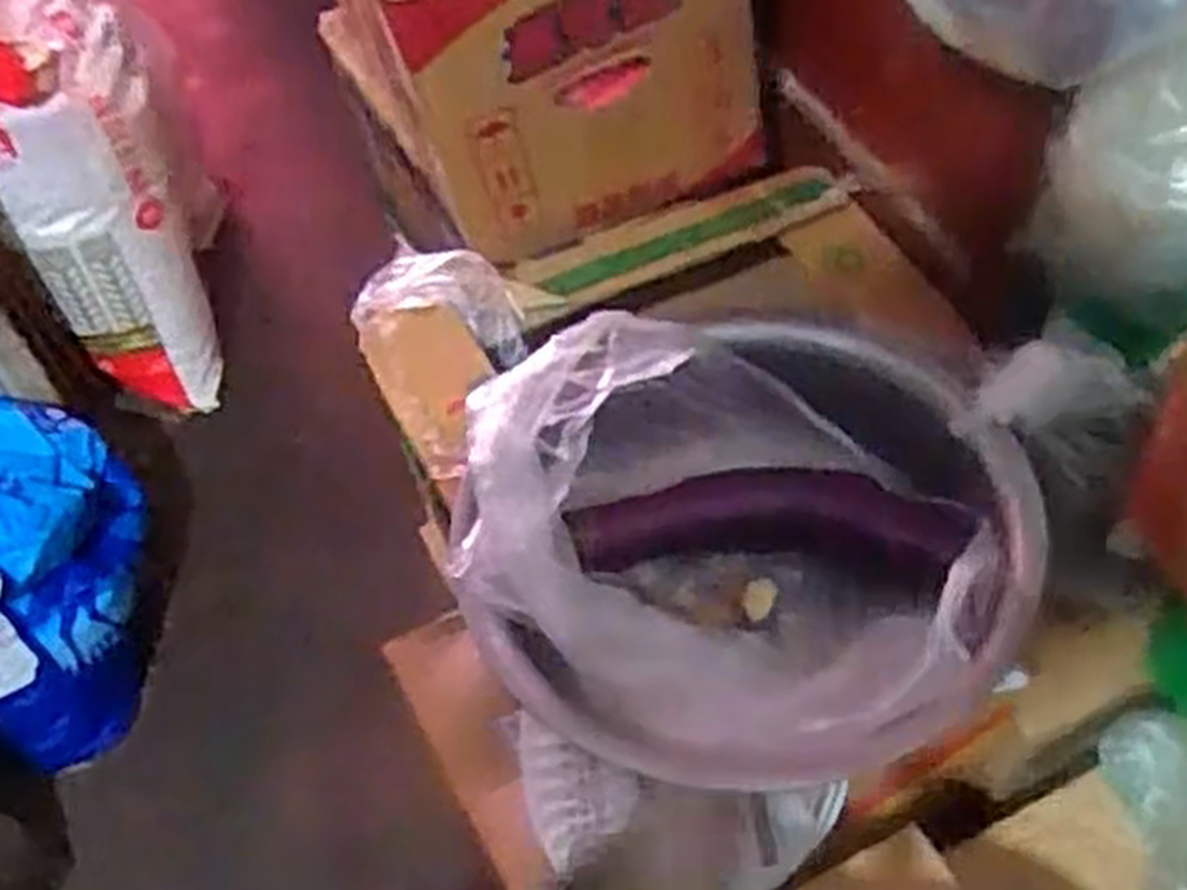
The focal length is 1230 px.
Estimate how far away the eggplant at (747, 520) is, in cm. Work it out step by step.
Opposite edges: (570, 515), (980, 531)
Physical size ≈ 27.3 cm
Apparent size = √((980 − 570)² + (531 − 515)²) = 410 px
Depth = focal length × physical size / apparent size = 1230 × 27.3 / 410 = 81.9 cm
